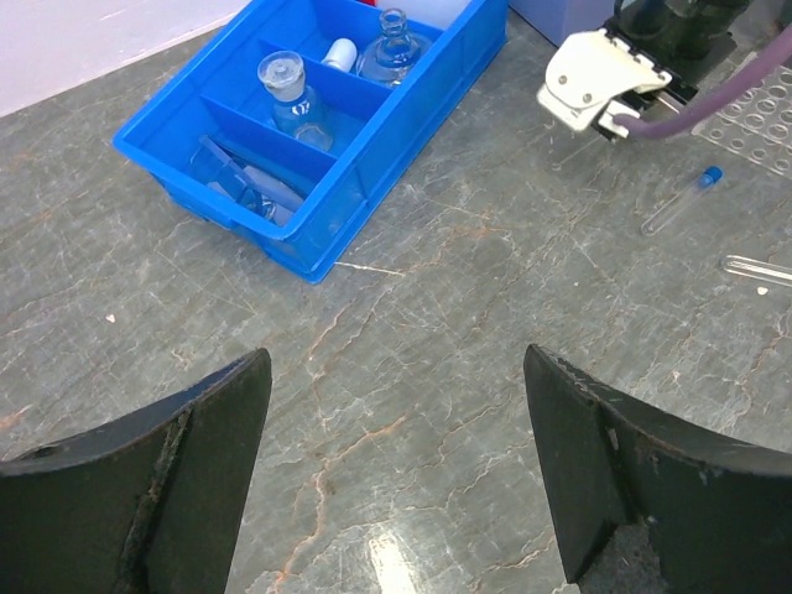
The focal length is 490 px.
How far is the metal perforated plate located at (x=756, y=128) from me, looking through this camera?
0.416 m.
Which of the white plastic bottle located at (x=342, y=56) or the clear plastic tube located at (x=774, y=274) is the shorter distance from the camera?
The clear plastic tube.
